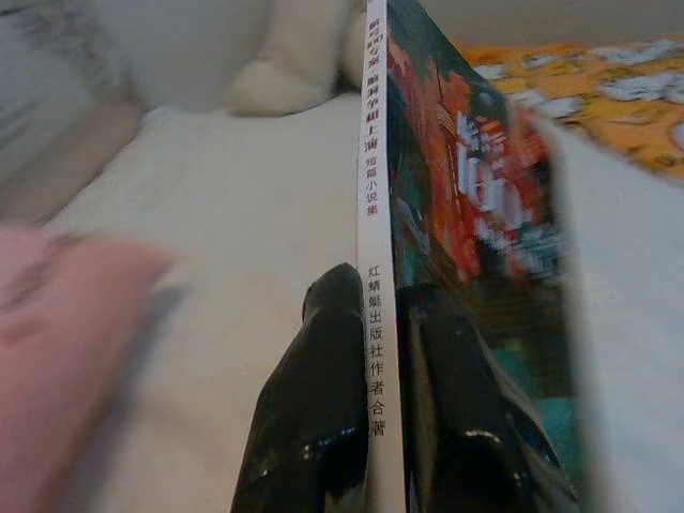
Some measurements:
Query: Does pixel x=534, y=427 sit beyond the 11 centimetres mark from the camera? (yes/no)
Result: no
Query: distance camera pixel x=21, y=492
Give it in centimeters.
Result: 22.2
Query: Judging by depth only, is pixel x=344, y=35 nearer to the viewer than pixel x=59, y=357? (yes/no)
Result: no
Query: Out of pixel x=445, y=145 and pixel x=201, y=345, which one is the farther away?
Result: pixel x=201, y=345
Query: What distance is there between pixel x=344, y=35 and pixel x=201, y=345 in centimeters?
Result: 79.2
